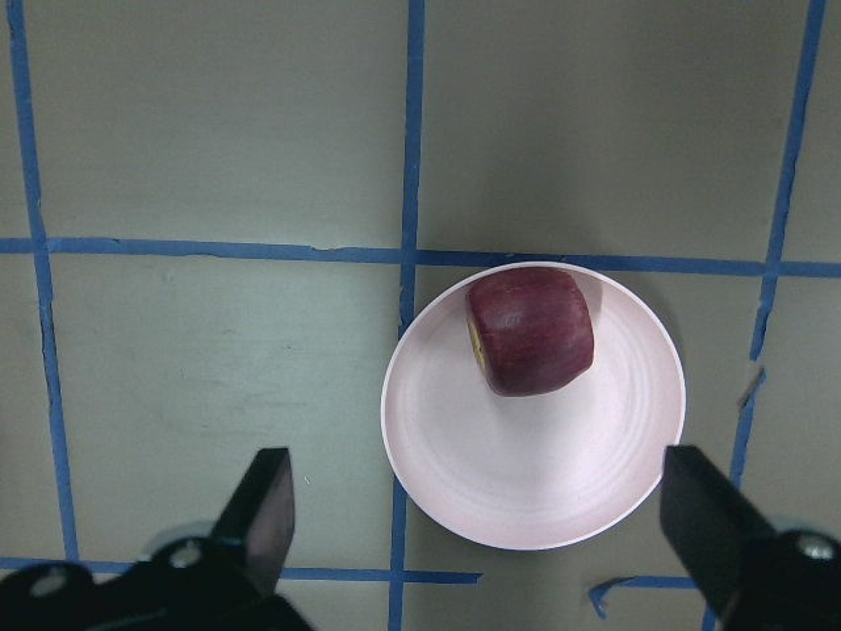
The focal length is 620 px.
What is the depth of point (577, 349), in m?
0.34
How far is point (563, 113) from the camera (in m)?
0.38
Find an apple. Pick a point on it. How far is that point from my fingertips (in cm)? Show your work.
Where the fingertips would meet: pixel (475, 462), depth ≈ 15.9 cm
Apple: pixel (530, 327), depth ≈ 33.2 cm
Forward = object depth - fingertip depth = 33.2 - 15.9 = 17.3 cm
Right of the fingertips ≈ 4.2 cm
Down from the fingertips ≈ -3.1 cm
Total distance = √(forward² + right² + down²) = √(17.3² + 4.2² + (-3.1)²) = 18.1 cm
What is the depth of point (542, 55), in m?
0.37
